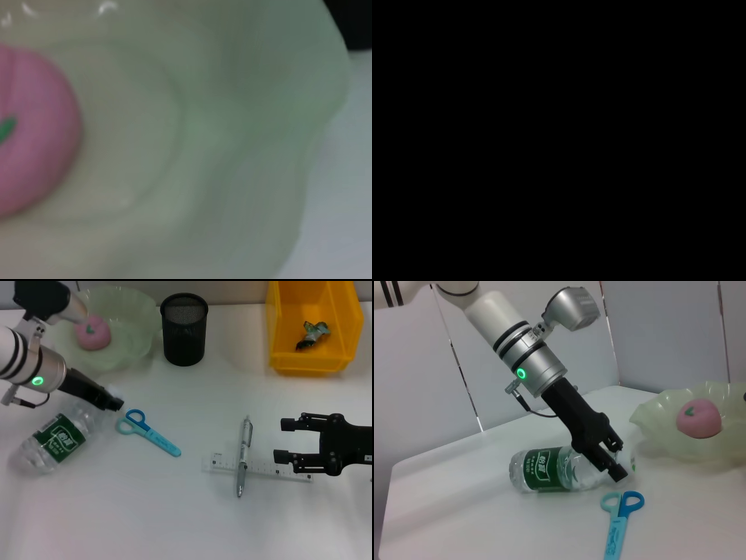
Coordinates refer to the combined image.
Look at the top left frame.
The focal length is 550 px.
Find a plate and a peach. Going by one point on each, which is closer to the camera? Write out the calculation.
Plate: at (252, 156), depth ≈ 24.4 cm
Peach: at (21, 141), depth ≈ 21.7 cm
Comparison: 21.7 < 24.4
Answer: peach
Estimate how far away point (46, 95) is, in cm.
22.9
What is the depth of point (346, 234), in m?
0.236
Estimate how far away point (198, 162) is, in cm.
24.6
